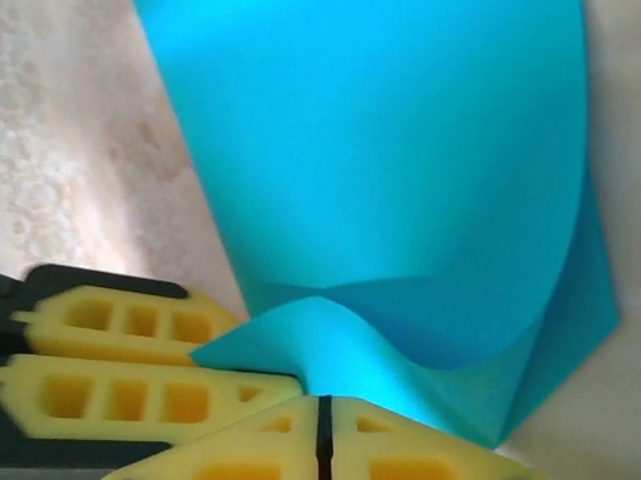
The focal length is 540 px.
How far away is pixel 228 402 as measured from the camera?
11.7cm

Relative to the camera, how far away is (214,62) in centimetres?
12.4

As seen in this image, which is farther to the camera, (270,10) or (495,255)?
(270,10)

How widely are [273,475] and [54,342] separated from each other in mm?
71

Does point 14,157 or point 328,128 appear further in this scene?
point 14,157

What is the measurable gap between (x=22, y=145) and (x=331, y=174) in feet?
0.895

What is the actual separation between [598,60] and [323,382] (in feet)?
0.285

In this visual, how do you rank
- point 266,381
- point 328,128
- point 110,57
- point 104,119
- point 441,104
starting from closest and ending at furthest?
point 441,104 < point 328,128 < point 266,381 < point 110,57 < point 104,119

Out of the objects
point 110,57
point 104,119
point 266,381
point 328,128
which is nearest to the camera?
point 328,128

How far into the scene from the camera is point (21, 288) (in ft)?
0.418

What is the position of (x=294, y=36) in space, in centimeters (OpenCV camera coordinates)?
(-0.5, -3.8, 10.0)

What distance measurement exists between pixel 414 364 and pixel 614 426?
3.6 cm

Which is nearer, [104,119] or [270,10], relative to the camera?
[270,10]

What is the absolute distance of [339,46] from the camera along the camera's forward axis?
92 mm

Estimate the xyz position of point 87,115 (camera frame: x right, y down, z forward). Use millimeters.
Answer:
(-89, -48, 206)

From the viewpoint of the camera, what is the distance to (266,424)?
8.0 cm

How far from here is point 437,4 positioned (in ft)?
0.244

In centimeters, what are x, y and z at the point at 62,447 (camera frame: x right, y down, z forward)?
(-4.6, 3.7, 9.9)

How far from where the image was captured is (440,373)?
0.319 ft

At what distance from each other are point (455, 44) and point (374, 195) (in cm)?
3.1

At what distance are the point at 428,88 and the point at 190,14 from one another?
0.072 m

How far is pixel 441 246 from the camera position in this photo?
0.087 meters

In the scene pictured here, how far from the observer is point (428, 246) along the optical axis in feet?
0.294
